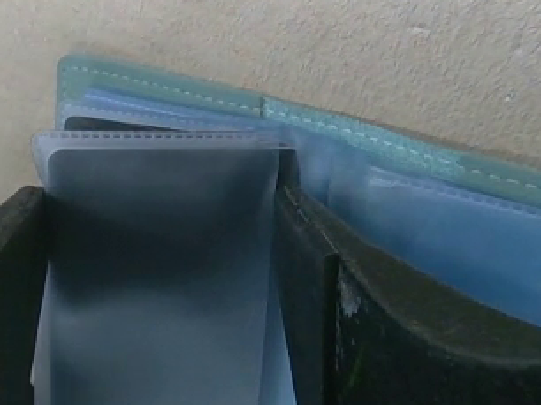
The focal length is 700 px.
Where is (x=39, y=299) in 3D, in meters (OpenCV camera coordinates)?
(-0.043, 0.018, 0.127)

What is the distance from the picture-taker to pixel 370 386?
8.3cm

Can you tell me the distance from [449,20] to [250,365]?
3.49 inches

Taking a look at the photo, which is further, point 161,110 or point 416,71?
point 161,110

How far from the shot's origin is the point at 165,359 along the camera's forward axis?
162 millimetres

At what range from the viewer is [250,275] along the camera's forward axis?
158mm

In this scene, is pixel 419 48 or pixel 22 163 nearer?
pixel 419 48

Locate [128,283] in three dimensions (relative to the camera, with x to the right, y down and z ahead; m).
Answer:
(-0.031, 0.018, 0.152)

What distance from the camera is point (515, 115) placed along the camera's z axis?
0.431 ft

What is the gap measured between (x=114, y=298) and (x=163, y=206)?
0.024 m

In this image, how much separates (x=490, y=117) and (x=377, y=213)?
2.7 cm

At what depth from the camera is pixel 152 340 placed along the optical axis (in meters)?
0.159

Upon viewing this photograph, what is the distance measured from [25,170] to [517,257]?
135mm

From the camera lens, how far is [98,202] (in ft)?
0.469

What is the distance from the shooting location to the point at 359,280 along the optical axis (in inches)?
3.78

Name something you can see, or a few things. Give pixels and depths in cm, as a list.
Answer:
- holder (511, 207): 12.9 cm
- frosted sleeve (156, 313): 15.7 cm

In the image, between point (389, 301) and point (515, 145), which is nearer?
point (389, 301)

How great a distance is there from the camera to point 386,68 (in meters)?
0.139
